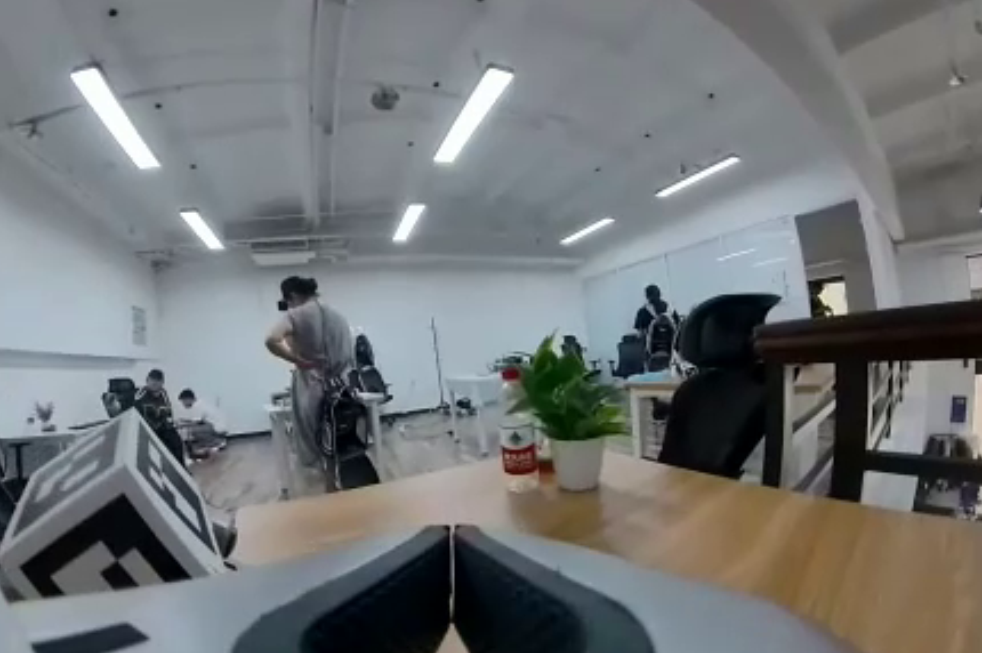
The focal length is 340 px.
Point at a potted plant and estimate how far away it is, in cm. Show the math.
Pixel: (576, 409)
Edge pixels: (522, 378), (602, 452)
Size in pixels = sqrt((602 - 522)^2 + (452 - 378)^2) = 109 px
Real size ≈ 19.2 cm
Distance = focal length * real size / size in pixels = 340 * 19.2 / 109 = 59.9 cm
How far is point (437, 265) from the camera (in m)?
6.109
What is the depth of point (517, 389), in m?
0.612
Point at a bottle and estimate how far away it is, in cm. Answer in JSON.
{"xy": [517, 430], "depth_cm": 59.3}
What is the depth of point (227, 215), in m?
4.300
